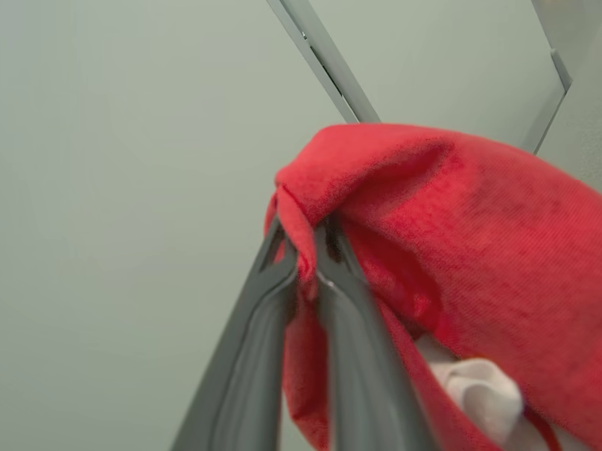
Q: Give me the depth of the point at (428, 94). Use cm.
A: That's 79.6 cm.
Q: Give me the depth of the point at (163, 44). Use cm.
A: That's 47.5 cm.
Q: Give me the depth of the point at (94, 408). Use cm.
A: That's 44.6 cm.
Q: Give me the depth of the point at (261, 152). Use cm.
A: That's 57.3 cm.
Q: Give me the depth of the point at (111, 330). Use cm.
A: That's 45.4 cm.
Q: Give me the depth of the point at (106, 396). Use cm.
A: That's 45.3 cm.
